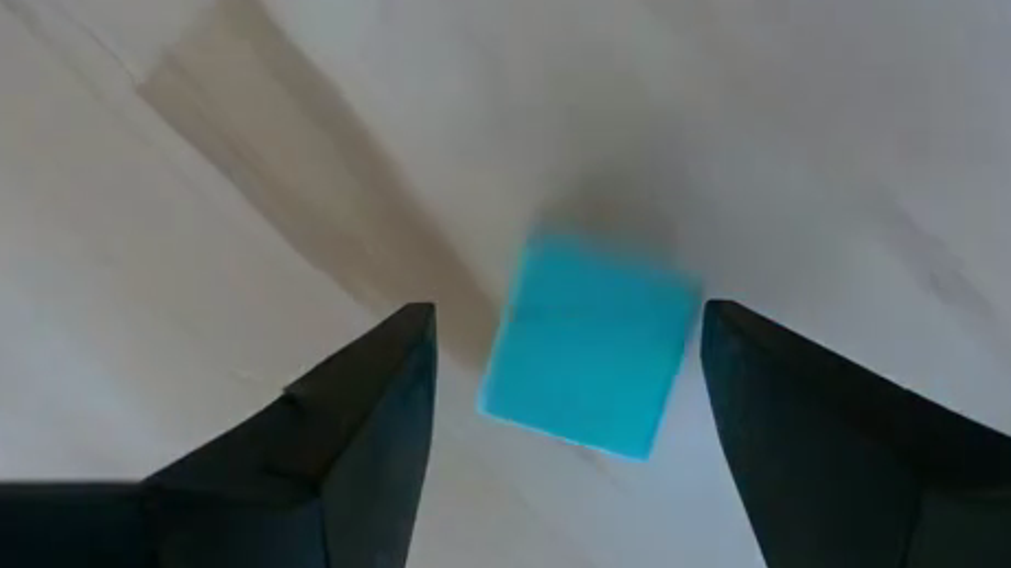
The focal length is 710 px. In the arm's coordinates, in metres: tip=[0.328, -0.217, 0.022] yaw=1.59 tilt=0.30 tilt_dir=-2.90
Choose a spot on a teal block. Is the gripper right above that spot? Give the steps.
Teal block: pixel (591, 347)
Spot straight below the gripper: (578, 329)
Offset right in the picture: about 0.002 m
Offset up in the picture: about -0.003 m
Picture right, in the arm's axes = (cos(yaw), sin(yaw)) = (cos(1.59), sin(1.59)) = (-0.019, 1.000)
Picture up, in the arm's axes = (-sin(yaw), cos(yaw)) = (-1.000, -0.019)
Move = offset right * picture right + offset up * picture up = 0.002 * (-0.019, 1.000) + (-0.003) * (-1.000, -0.019) = (0.003, 0.002) m
New position = tip + move = (0.328, -0.217) + (0.003, 0.002) = (0.331, -0.215) m
Distance to move = sqrt(0.003^2 + 0.002^2) = 0.004 m
Lined up (within 0.02 m)? 0.004 < 0.02, so yes
